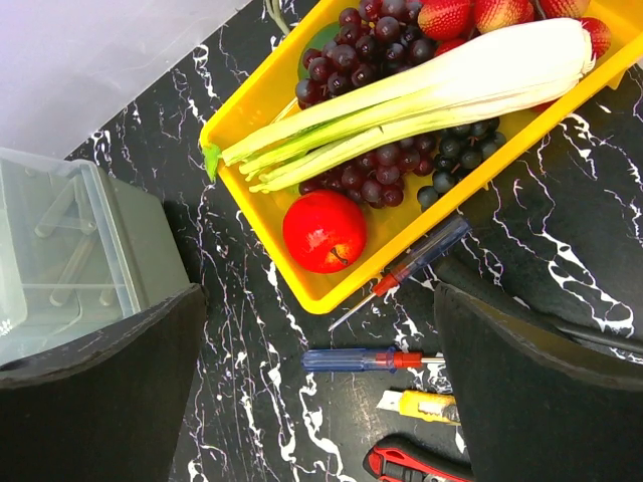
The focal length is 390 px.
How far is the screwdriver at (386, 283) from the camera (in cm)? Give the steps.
Actual size ≈ 17.0 cm
Edge pixels: (330, 331), (464, 219)
Size in pixels = sqrt((464 - 330)^2 + (331 - 219)^2) = 175 px
Depth = focal length * actual size / size in pixels = 390 * 17.0 / 175 = 37.9 cm
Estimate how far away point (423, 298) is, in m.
0.37
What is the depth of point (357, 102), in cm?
30.5
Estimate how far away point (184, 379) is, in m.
0.13
